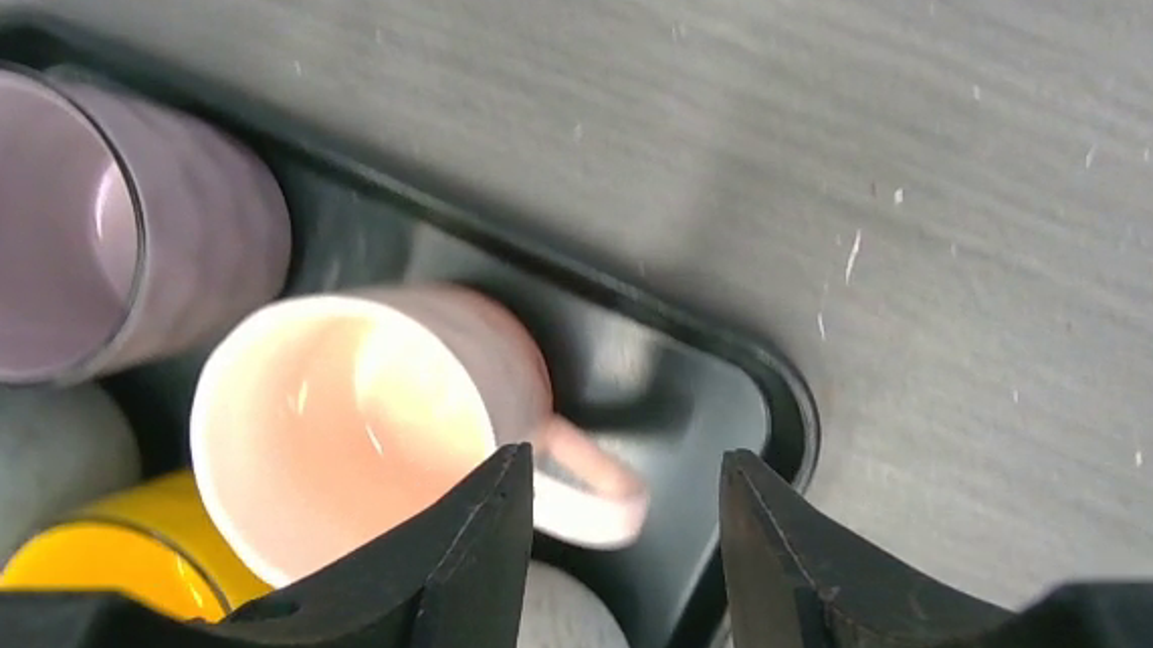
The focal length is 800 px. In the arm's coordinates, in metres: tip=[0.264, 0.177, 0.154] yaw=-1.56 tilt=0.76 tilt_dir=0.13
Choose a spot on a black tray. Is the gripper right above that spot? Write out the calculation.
Black tray: pixel (675, 388)
Spot straight below the gripper: (674, 369)
Error right in the picture ≈ 0.000 m
Error up in the picture ≈ -0.007 m
Picture right, in the arm's axes = (cos(yaw), sin(yaw)) = (cos(-1.56), sin(-1.56)) = (0.011, -1.000)
Picture up, in the arm's axes = (-sin(yaw), cos(yaw)) = (1.000, 0.011)
Move = error right · picture right + error up · picture up = 0.000 · (0.011, -1.000) + (-0.007) · (1.000, 0.011) = (-0.007, 0.000) m
New position = tip + move = (0.264, 0.177) + (-0.007, 0.000) = (0.257, 0.177) m
Distance to move = √((-0.007)² + 0.000²) = 0.007 m
Lined up (within 0.02 m)? 0.007 < 0.02, so yes
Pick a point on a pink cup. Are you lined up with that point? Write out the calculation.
Pink cup: pixel (344, 406)
Spot straight below the gripper: (674, 369)
Error right in the picture ≈ -0.102 m
Error up in the picture ≈ -0.006 m
Picture right, in the arm's axes = (cos(yaw), sin(yaw)) = (cos(-1.56), sin(-1.56)) = (0.011, -1.000)
Picture up, in the arm's axes = (-sin(yaw), cos(yaw)) = (1.000, 0.011)
Move = error right · picture right + error up · picture up = -0.102 · (0.011, -1.000) + (-0.006) · (1.000, 0.011) = (-0.007, 0.102) m
New position = tip + move = (0.264, 0.177) + (-0.007, 0.102) = (0.257, 0.279) m
Distance to move = √((-0.007)² + 0.102²) = 0.102 m
Lined up (within 0.02 m)? 0.102 ≥ 0.02, so no
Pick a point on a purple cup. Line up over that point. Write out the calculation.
Purple cup: pixel (146, 227)
Spot straight below the gripper: (674, 369)
Error right in the picture ≈ -0.140 m
Error up in the picture ≈ 0.050 m
Picture right, in the arm's axes = (cos(yaw), sin(yaw)) = (cos(-1.56), sin(-1.56)) = (0.011, -1.000)
Picture up, in the arm's axes = (-sin(yaw), cos(yaw)) = (1.000, 0.011)
Move = error right · picture right + error up · picture up = -0.140 · (0.011, -1.000) + 0.050 · (1.000, 0.011) = (0.048, 0.141) m
New position = tip + move = (0.264, 0.177) + (0.048, 0.141) = (0.312, 0.318) m
Distance to move = √(0.048² + 0.141²) = 0.149 m
Lined up already (within 0.02 m)? 0.149 ≥ 0.02, so no
